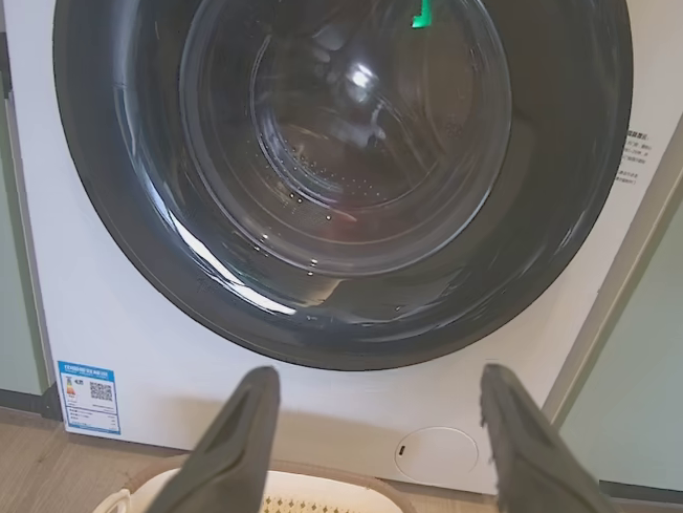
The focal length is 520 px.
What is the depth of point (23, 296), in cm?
57.5
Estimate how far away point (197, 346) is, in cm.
60.8
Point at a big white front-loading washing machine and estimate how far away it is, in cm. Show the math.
Pixel: (330, 133)
Opposite edges: (27, 224), (629, 224)
Span in pixels = 629 - 27 = 602 px
Actual span ≈ 62.1 cm
Depth = focal length * actual span / span in pixels = 520 * 62.1 / 602 = 53.6 cm
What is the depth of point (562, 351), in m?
0.611
